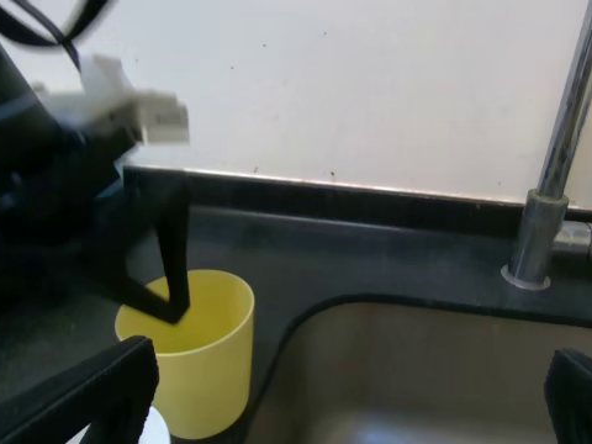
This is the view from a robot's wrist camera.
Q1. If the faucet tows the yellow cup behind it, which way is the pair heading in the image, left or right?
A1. Right.

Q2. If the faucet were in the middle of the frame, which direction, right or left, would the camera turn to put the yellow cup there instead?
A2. Left.

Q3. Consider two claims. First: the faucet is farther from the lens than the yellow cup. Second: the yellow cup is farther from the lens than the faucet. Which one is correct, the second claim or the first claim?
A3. The first claim.

